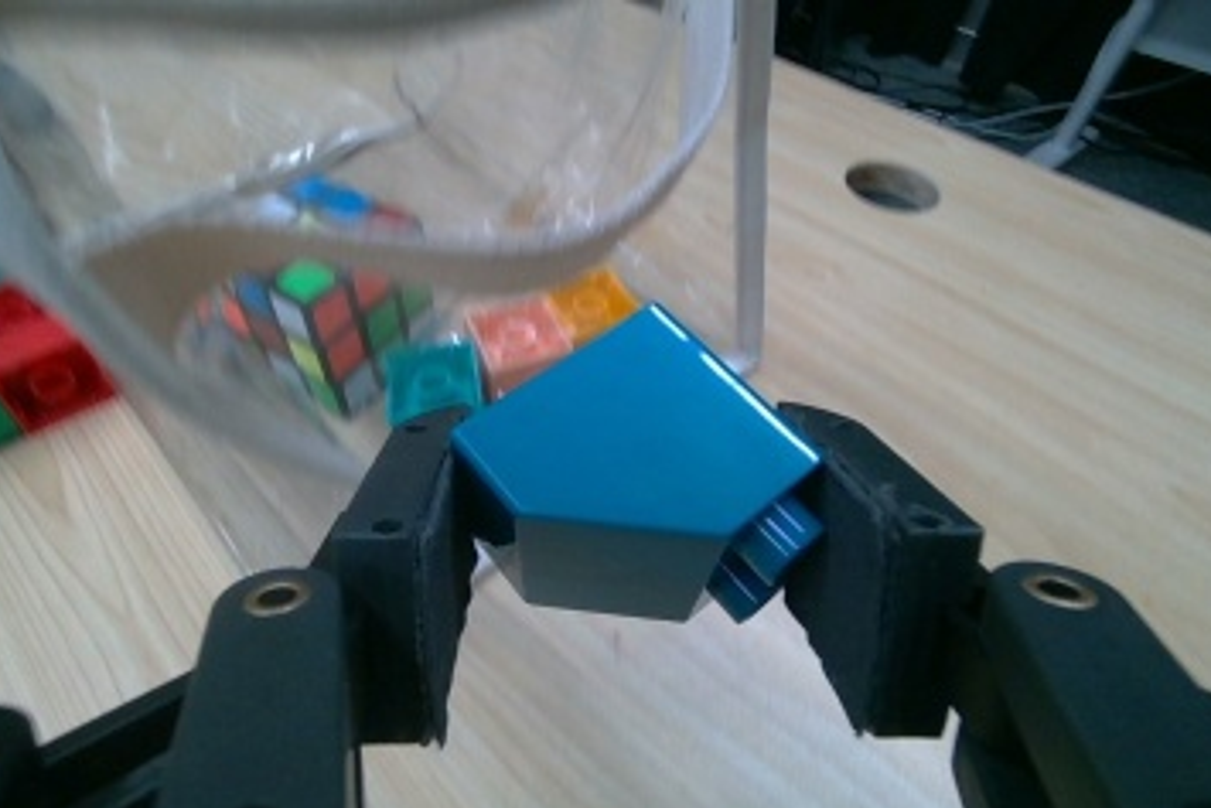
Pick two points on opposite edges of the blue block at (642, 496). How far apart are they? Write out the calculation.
Physical span ≈ 3.1 cm
Endpoints: (525, 386), (714, 564)
Span in pixels = √((714 - 525)² + (564 - 386)²) = 260 px
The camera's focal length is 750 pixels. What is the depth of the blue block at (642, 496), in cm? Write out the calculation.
Depth = focal length × physical span / span in pixels = 750 × 3.1 / 260 = 8.9 cm
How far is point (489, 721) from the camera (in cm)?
20.4
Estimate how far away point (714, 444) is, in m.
0.09
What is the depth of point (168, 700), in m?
0.06
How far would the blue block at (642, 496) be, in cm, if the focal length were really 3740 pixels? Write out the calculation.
Depth = focal length × physical span / span in pixels = 3740 × 3.1 / 260 = 44.6 cm
